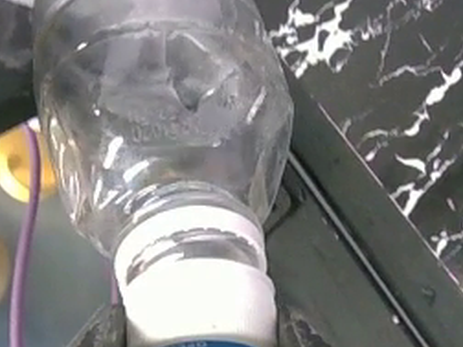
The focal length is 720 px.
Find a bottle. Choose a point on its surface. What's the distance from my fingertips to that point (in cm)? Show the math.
Where the fingertips would meet: at (204, 322), depth ≈ 14.9 cm
Bottle: at (158, 74), depth ≈ 15.9 cm
Forward = object depth − fingertip depth = 15.9 − 14.9 = 1.0 cm
Right of the fingertips ≈ -1.0 cm
Down from the fingertips ≈ -5.3 cm
Total distance = √(forward² + right² + down²) = √(1.0² + (-1.0)² + (-5.3)²) = 5.5 cm
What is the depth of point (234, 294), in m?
0.13
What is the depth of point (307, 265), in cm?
49.6
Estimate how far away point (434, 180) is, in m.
0.46
